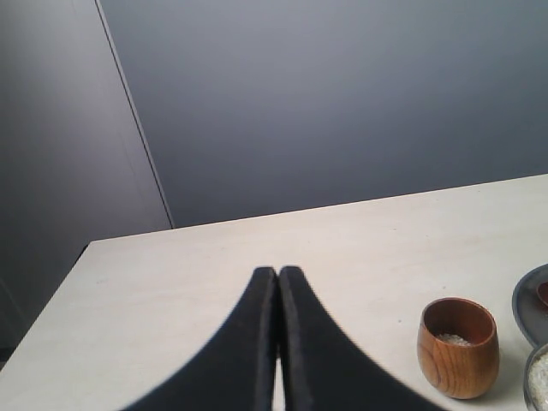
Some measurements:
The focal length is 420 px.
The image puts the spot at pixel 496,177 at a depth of 107.3cm.
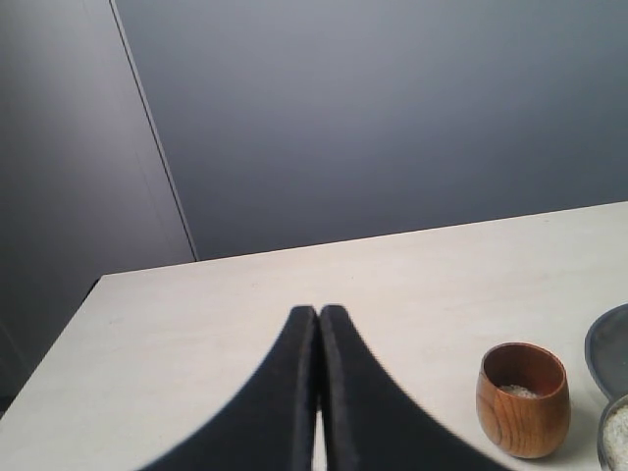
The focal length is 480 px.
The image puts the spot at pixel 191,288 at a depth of 75.6cm.
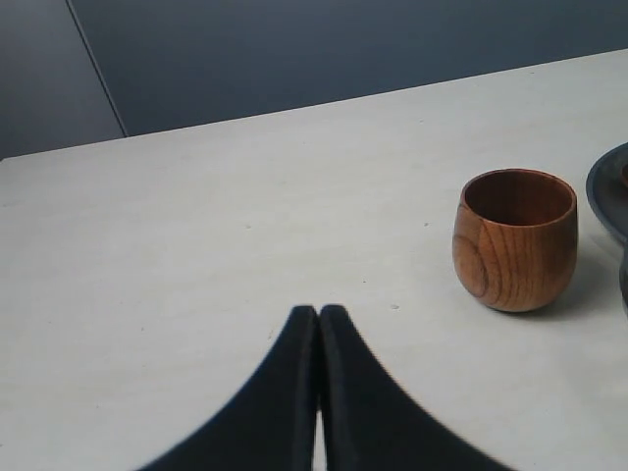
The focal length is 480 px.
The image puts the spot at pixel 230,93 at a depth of 96.5cm.
